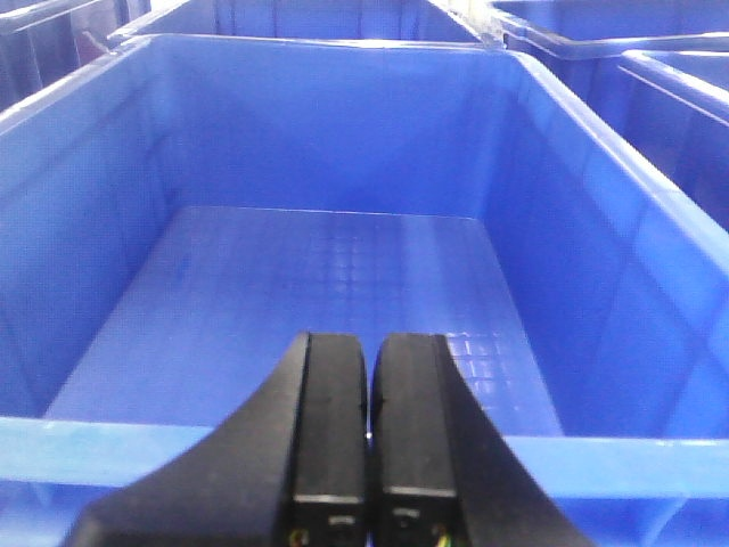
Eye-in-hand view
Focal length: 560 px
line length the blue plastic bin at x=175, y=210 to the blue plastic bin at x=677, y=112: 0.432 m
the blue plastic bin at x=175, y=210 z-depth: 0.524 m
